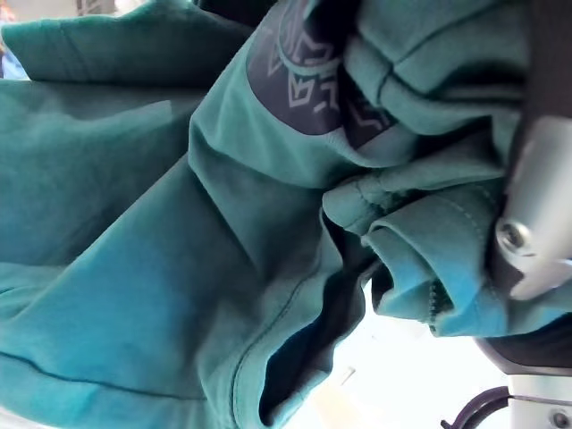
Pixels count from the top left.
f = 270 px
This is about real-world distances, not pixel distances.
the point at 340,321 / the point at 31,305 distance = 0.112 m
distance from camera to the point at 173,64 = 0.150 m
depth at the point at 340,321 = 0.088 m
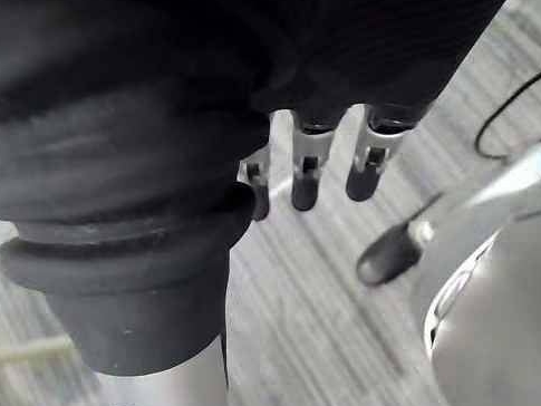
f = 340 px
the point at 368,284 / the point at 428,13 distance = 0.566 m
distance from camera to the point at 426,193 = 0.580 m
depth at the point at 316,282 = 0.609 m
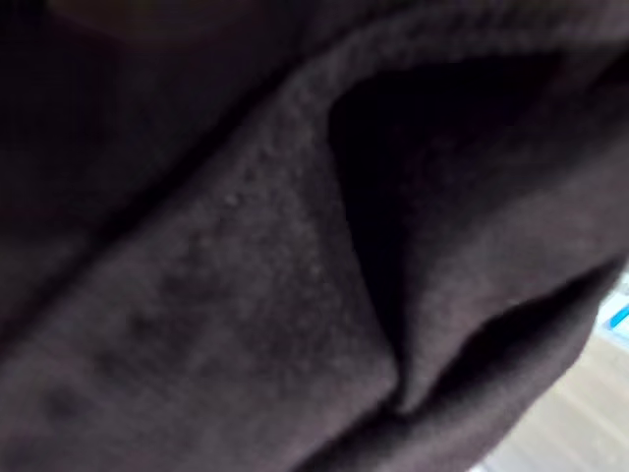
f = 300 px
the point at 513,264 / the point at 241,239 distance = 0.061 m
distance from camera to the point at 246,372 = 0.069 m
depth at the point at 223,206 = 0.058 m
